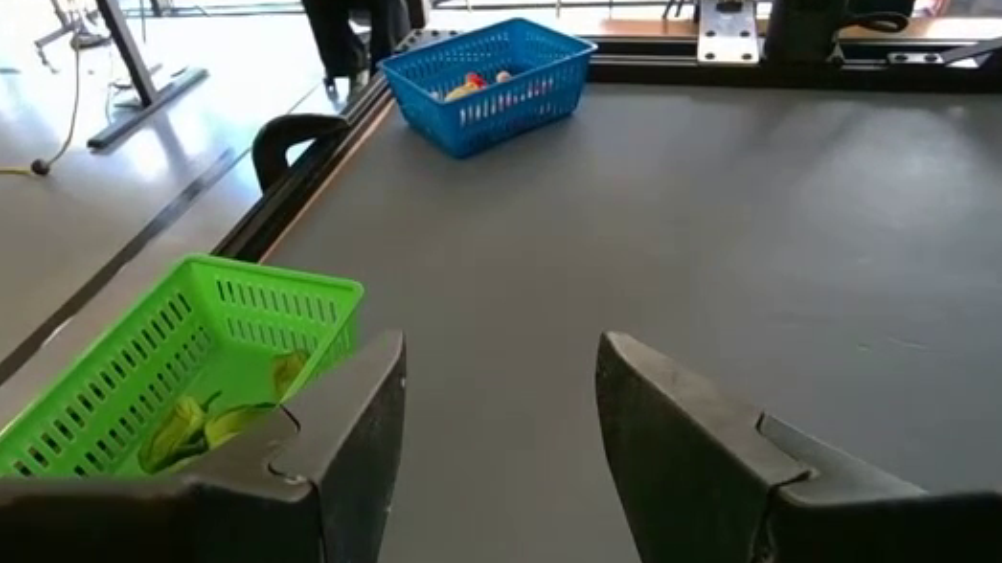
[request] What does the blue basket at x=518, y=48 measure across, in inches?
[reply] Just about 6.4 inches.
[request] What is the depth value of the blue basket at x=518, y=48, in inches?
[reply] Its depth is about 23.1 inches.
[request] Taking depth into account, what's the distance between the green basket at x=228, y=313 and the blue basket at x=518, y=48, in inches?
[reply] Approximately 14.9 inches.
